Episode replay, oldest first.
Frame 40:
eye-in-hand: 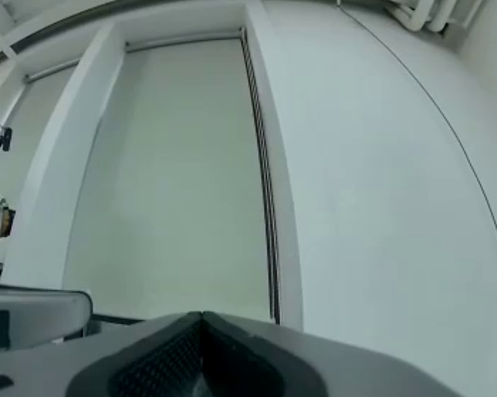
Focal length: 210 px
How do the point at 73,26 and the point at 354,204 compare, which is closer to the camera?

point at 354,204

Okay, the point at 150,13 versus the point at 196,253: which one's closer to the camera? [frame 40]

point at 196,253

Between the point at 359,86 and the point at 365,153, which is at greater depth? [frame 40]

point at 359,86

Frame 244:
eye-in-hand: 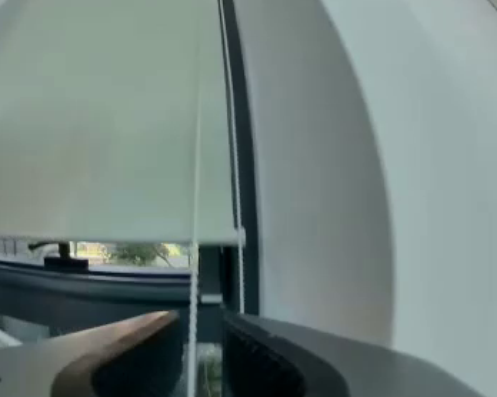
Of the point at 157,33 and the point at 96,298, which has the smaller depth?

point at 96,298

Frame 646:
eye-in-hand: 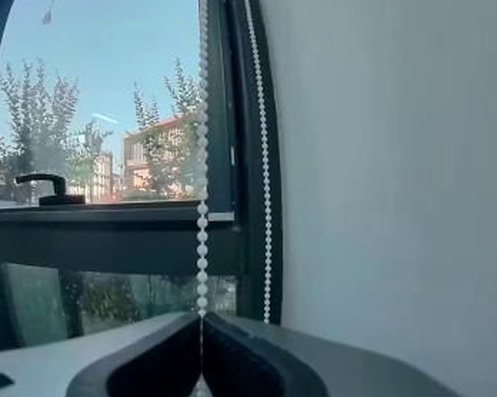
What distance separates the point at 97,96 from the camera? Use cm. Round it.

33

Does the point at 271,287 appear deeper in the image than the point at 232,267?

no

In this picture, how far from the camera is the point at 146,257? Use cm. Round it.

26

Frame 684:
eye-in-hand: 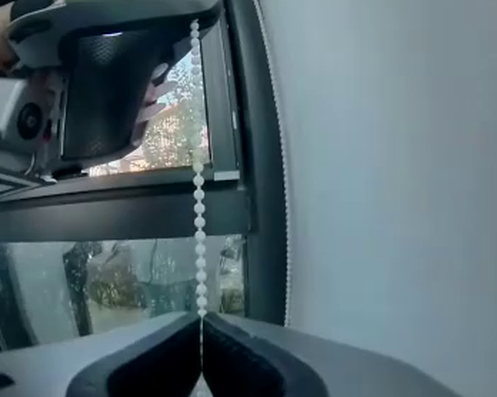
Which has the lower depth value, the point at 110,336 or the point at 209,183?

point at 110,336

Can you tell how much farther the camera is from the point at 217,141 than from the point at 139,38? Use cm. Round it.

18

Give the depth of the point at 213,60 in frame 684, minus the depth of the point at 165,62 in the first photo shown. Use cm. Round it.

-75

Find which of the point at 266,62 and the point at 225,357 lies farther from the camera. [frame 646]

point at 266,62

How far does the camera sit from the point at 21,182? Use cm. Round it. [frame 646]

24

